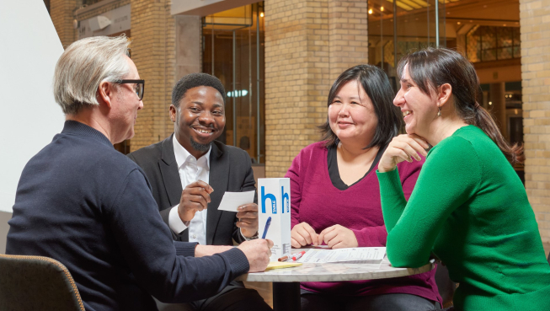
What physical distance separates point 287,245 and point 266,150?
27.3 ft

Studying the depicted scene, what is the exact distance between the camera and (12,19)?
343 cm

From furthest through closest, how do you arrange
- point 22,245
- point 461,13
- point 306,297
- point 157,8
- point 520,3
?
point 461,13
point 157,8
point 520,3
point 306,297
point 22,245

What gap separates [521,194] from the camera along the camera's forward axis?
1847 mm

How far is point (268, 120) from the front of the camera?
10.1m

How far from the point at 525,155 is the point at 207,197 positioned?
18.2 feet

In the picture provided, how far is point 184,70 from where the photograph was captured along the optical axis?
1335 cm

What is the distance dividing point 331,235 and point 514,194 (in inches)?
29.7

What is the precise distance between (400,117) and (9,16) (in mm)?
2555

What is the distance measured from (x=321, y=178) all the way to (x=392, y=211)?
564 mm

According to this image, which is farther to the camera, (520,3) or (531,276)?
(520,3)

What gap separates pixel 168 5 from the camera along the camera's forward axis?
13234 millimetres

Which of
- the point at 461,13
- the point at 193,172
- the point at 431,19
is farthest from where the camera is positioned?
the point at 461,13

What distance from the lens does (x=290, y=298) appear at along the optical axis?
2047mm

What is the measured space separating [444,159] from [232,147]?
1458 millimetres

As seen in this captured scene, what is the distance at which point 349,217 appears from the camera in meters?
2.49

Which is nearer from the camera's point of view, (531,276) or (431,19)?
(531,276)

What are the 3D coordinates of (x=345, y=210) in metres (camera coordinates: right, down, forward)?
(0.33, 0.26, 2.49)

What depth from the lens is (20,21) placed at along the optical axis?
3.47 meters

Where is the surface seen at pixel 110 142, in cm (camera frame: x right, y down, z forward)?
(-53, -4, 171)

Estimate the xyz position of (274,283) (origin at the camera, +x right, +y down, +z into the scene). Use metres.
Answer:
(0.00, 0.49, 2.06)

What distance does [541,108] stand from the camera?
21.2 ft

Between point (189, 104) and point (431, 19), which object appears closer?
point (189, 104)
